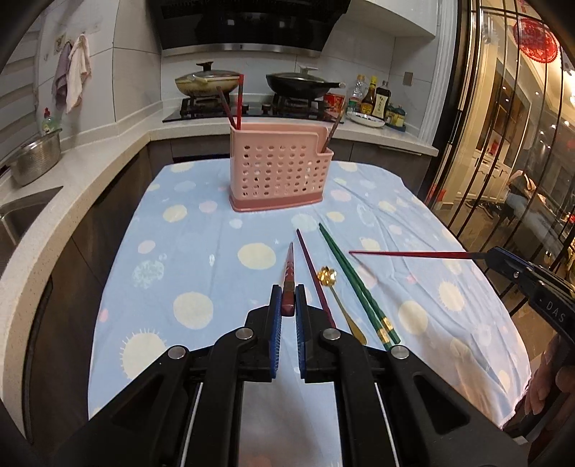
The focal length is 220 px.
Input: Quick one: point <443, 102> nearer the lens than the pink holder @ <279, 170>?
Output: No
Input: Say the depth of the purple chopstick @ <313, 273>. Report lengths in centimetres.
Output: About 29.7 cm
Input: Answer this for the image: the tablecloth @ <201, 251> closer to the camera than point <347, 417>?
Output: No
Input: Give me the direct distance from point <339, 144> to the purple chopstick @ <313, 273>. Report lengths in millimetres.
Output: About 687 mm
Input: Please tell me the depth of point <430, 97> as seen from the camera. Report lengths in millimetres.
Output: About 830 mm
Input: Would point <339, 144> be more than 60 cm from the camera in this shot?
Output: Yes
